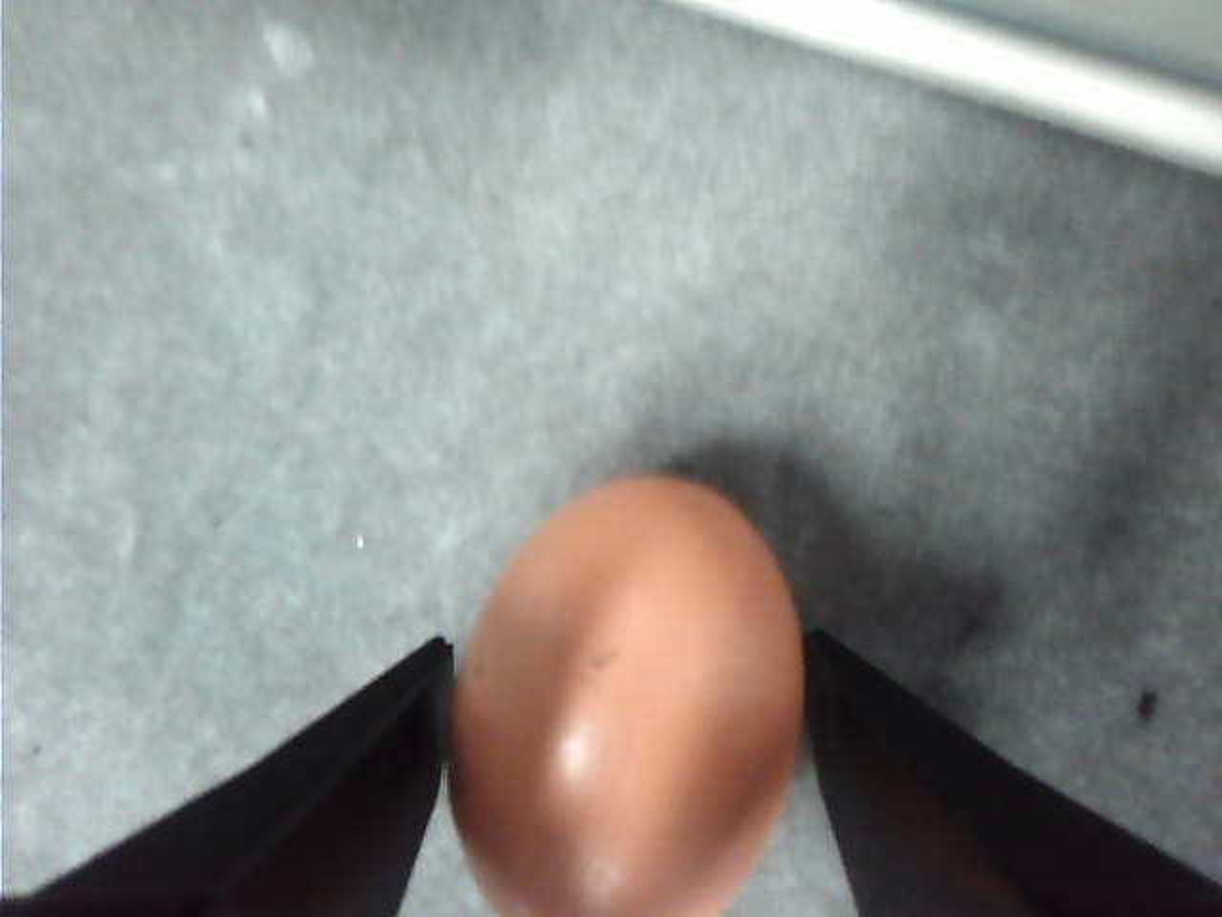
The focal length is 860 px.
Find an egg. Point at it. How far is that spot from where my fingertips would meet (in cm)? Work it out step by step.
Where the fingertips would meet: pixel (633, 662), depth: about 12.3 cm
Egg: pixel (625, 715), depth: about 9.1 cm
Forward = object depth - fingertip depth = 9.1 - 12.3 = -3.2 cm
Right of the fingertips: about -0.1 cm
Down from the fingertips: about -0.2 cm
Total distance = sqrt(forward^2 + right^2 + down^2) = sqrt((-3.2)^2 + (-0.1)^2 + (-0.2)^2) = 3.2 cm
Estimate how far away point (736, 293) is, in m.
0.13
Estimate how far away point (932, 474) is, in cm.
12.3
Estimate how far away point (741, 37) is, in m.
0.13
